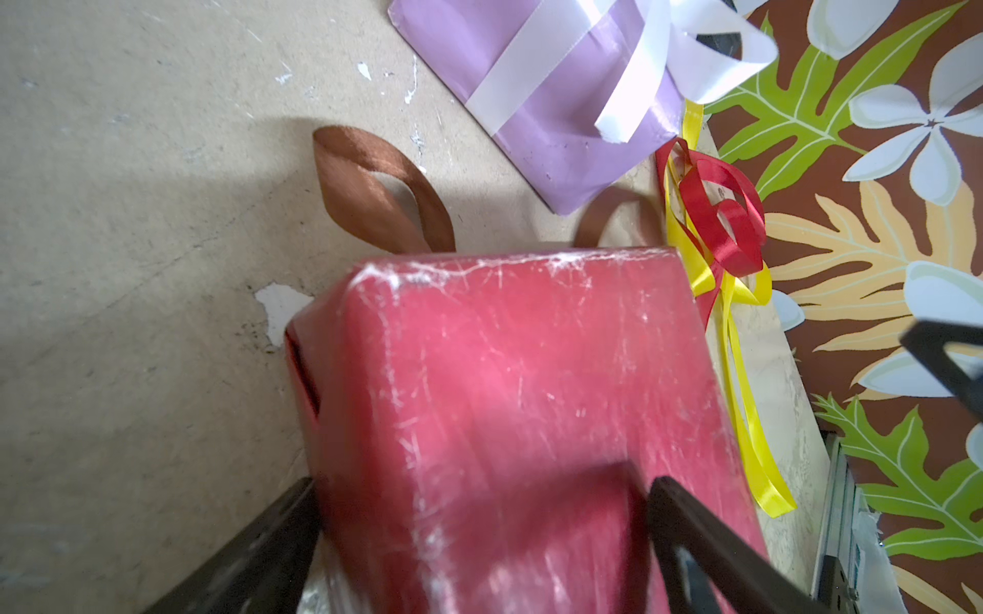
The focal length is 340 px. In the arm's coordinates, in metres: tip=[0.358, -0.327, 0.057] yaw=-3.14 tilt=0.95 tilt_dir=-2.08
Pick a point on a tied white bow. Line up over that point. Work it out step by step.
Tied white bow: at (708, 73)
Spot straight below the gripper: (489, 498)
Gap right in the image ≈ 0.084 m
Gap up in the image ≈ 0.157 m
Image right, in the arm's axes = (cos(yaw), sin(yaw)) = (cos(-3.14), sin(-3.14)) = (-1.000, -0.002)
Image up, in the arm's axes = (-sin(yaw), cos(yaw)) = (0.002, -1.000)
Move = gap right · image right + gap up · image up = 0.084 · (-1.000, -0.002) + 0.157 · (0.002, -1.000) = (-0.084, -0.157) m
Target = tip + move = (0.358, -0.327) + (-0.084, -0.157) = (0.274, -0.484) m
Distance to move = √((-0.084)² + (-0.157)²) = 0.178 m
Already lined up (within 0.02 m)? 0.178 ≥ 0.02, so no
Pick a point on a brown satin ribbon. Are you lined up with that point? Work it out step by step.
Brown satin ribbon: at (366, 156)
Spot straight below the gripper: (489, 498)
Gap right in the image ≈ -0.036 m
Gap up in the image ≈ 0.113 m
Image right, in the arm's axes = (cos(yaw), sin(yaw)) = (cos(-3.14), sin(-3.14)) = (-1.000, -0.002)
Image up, in the arm's axes = (-sin(yaw), cos(yaw)) = (0.002, -1.000)
Move = gap right · image right + gap up · image up = -0.036 · (-1.000, -0.002) + 0.113 · (0.002, -1.000) = (0.036, -0.113) m
Target = tip + move = (0.358, -0.327) + (0.036, -0.113) = (0.394, -0.440) m
Distance to move = √(0.036² + (-0.113)²) = 0.119 m
Lined up (within 0.02 m)? 0.119 ≥ 0.02, so no
